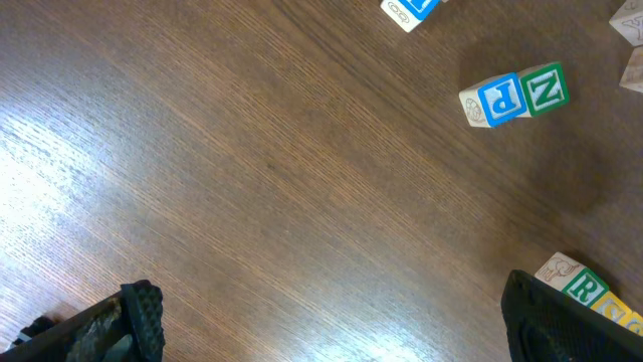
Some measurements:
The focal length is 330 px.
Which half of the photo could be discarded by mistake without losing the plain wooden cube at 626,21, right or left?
left
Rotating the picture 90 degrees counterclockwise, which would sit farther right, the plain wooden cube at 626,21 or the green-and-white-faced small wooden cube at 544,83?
the green-and-white-faced small wooden cube
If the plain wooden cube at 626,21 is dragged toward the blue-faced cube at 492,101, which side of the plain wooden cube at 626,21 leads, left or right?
left
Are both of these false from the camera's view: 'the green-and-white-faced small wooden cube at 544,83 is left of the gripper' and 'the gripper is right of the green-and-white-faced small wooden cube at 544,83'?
yes
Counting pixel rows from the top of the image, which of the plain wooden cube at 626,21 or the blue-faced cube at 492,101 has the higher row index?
the blue-faced cube
